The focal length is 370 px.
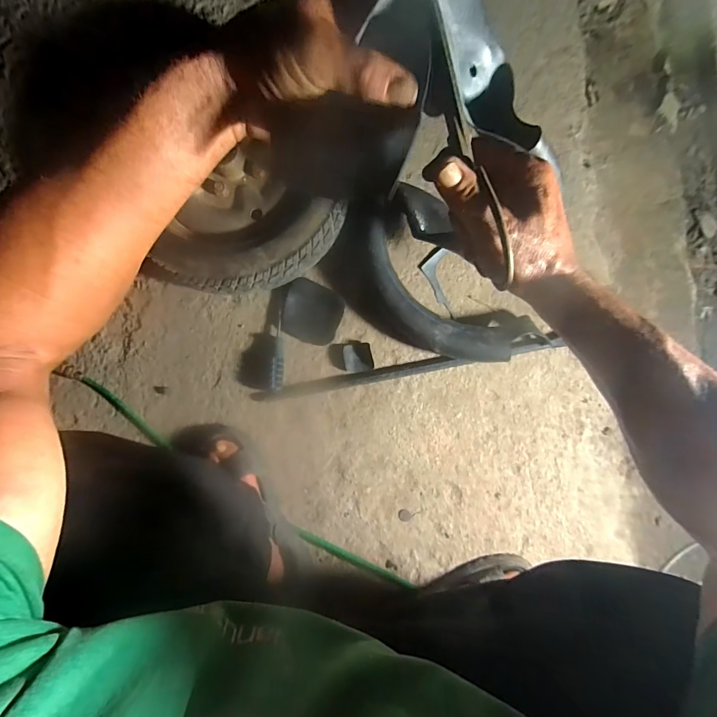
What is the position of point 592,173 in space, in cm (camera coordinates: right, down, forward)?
(42.7, -33.8, 67.6)

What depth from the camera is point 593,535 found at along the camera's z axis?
24.08 inches

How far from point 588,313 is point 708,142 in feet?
2.457

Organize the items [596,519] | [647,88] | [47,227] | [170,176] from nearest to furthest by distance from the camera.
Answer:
[47,227]
[170,176]
[596,519]
[647,88]

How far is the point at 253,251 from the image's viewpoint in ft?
1.964

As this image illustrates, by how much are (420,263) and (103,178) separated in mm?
518

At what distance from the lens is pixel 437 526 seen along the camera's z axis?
0.627 metres

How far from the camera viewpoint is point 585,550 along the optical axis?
60.9cm

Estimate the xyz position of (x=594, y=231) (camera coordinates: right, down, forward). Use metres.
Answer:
(0.421, -0.226, 0.659)

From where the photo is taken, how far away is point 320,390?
65.1 cm

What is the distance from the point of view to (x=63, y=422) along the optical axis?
26.90 inches

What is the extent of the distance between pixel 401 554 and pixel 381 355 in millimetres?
341

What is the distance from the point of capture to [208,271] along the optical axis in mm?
612

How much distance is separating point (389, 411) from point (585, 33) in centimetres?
81.1

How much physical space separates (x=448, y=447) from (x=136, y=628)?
1.715ft

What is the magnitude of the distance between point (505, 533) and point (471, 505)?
0.070m

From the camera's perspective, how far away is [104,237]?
0.777 feet

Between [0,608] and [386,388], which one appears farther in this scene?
[386,388]

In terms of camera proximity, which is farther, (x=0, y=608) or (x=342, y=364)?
(x=342, y=364)

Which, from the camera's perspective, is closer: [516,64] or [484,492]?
[484,492]

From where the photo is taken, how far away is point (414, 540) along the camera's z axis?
62.8cm

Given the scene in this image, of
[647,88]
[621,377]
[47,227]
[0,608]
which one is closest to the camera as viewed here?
[0,608]

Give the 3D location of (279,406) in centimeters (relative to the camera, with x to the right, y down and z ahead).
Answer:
(-13.9, 8.6, 65.6)
